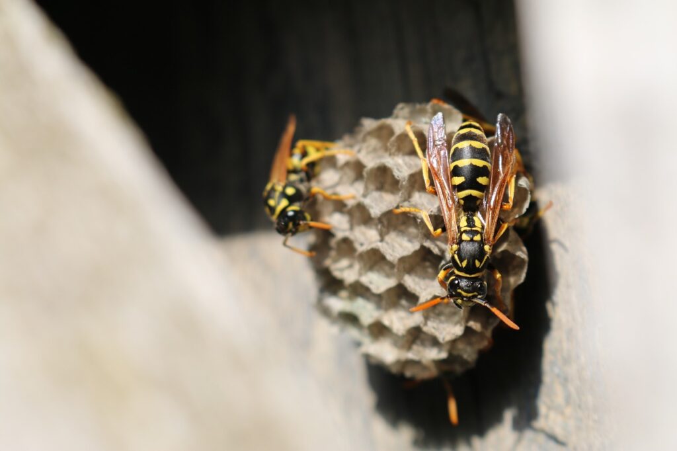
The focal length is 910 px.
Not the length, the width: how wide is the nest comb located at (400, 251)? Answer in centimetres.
2.4
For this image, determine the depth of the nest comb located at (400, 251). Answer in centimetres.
8.0
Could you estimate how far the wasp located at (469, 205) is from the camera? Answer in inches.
3.0
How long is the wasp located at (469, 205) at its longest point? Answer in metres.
0.015
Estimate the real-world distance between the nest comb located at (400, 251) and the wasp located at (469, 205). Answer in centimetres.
0.8
